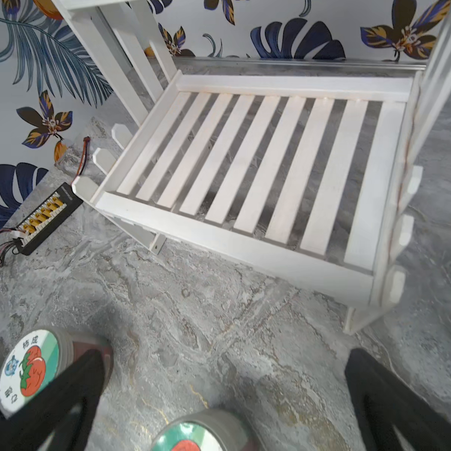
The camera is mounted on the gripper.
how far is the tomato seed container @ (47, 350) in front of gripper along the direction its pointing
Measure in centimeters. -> 12.8 cm.
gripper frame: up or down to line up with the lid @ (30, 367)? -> Down.
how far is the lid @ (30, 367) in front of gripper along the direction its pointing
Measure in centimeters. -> 11.8 cm.
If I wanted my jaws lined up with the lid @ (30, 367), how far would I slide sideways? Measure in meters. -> 0.220 m left.
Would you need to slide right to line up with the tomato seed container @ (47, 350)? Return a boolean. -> False
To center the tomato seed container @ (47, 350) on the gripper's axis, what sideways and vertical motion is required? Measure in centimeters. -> 20.3 cm left; 15.9 cm down.
